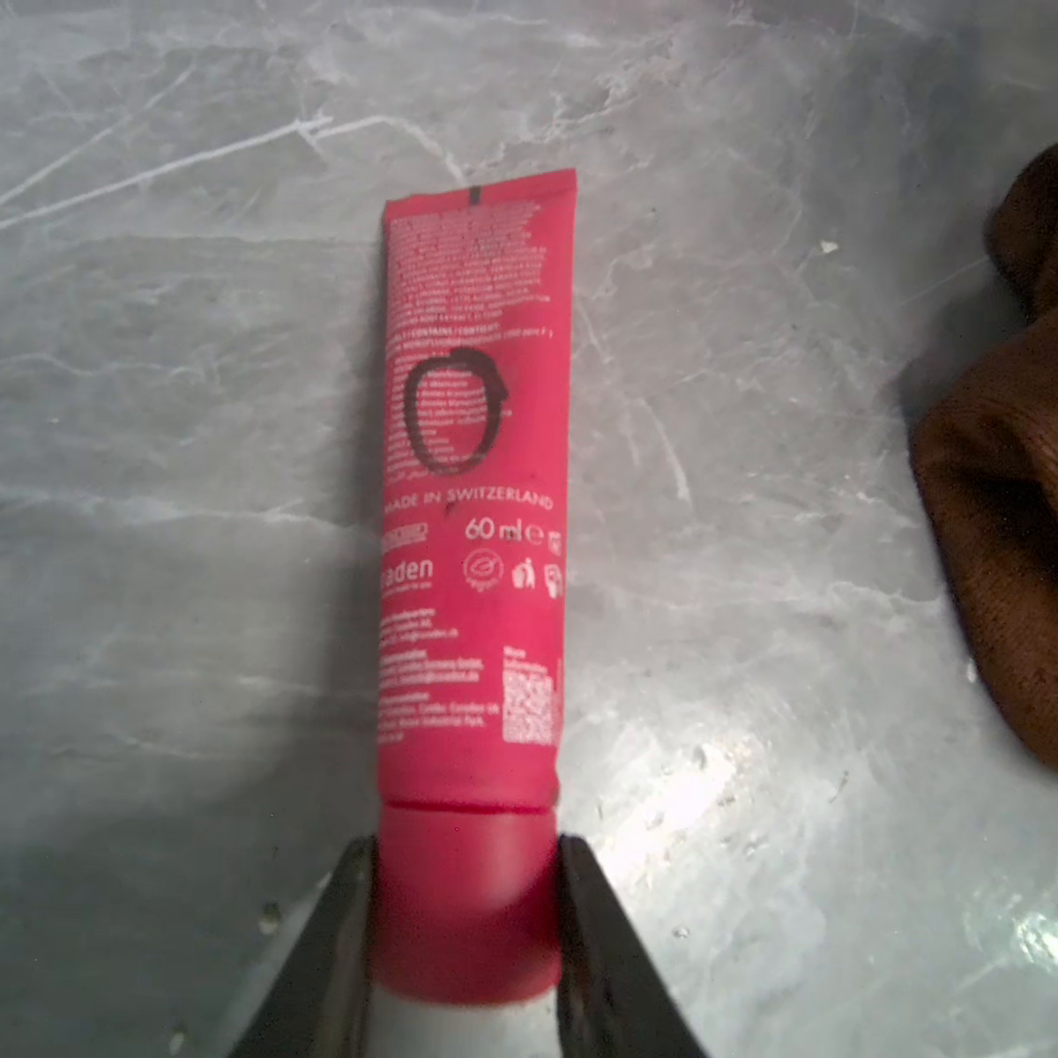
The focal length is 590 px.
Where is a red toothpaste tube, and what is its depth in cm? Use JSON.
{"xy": [483, 244], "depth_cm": 11.9}
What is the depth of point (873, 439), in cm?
16.2
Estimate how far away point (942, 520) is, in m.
0.157
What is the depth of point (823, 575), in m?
0.149
